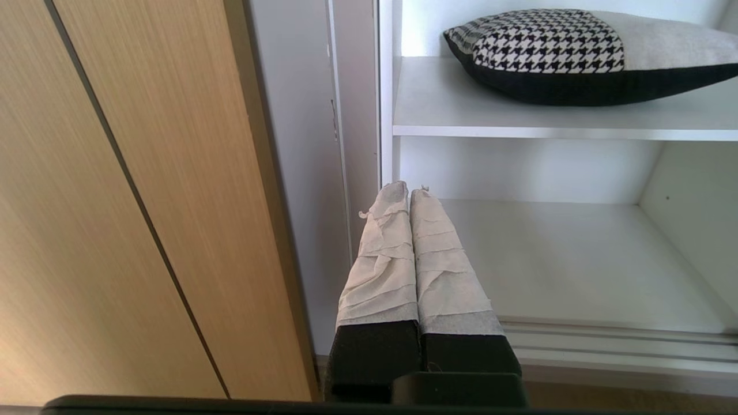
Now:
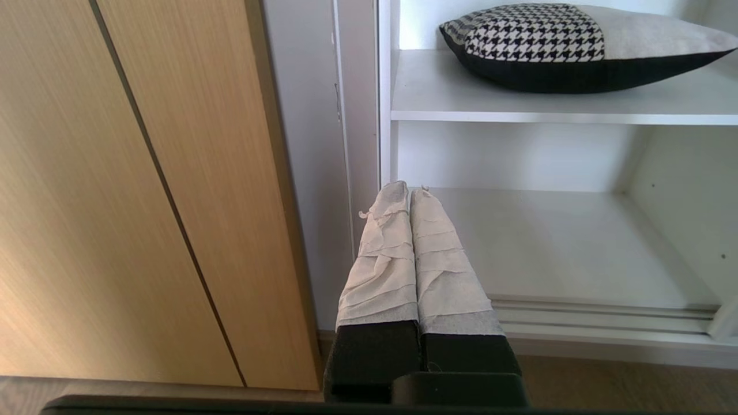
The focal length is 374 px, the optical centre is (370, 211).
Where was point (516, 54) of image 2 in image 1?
[528, 65]
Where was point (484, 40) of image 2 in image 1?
[493, 49]
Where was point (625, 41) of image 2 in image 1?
[647, 50]
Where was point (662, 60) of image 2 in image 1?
[687, 71]
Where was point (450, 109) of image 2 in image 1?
[456, 123]
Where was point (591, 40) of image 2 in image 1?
[610, 50]
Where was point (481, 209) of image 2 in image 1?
[487, 223]
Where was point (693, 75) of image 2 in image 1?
[718, 86]
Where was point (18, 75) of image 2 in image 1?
out of view
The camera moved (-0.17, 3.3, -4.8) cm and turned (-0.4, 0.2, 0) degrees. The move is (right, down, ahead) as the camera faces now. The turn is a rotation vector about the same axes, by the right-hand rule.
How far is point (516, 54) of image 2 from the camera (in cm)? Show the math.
Same point in image 1: (528, 65)
Lens distortion: small
Without the rotation = (528, 65) rotated by (0.4, -0.2, 0) degrees = (527, 62)
Parallax in x = 527 - 516 = 11 px
Pixels from centre = 527 - 370 = 157 px
Depth = (focal length · move right - pixels from centre · move ahead) / parallax = (374 · (-0.17) - 157 · (-4.8)) / 11 = (-63.58 - (-753.6)) / 11 = 690.02 / 11 = 62.7 cm
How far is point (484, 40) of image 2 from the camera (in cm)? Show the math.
Same point in image 1: (493, 49)
Lens distortion: small
Without the rotation = (493, 49) rotated by (0.4, -0.2, 0) degrees = (492, 46)
Parallax in x = 492 - 484 = 8 px, too small to triangulate
Depth by eye ≈ 62.7 cm
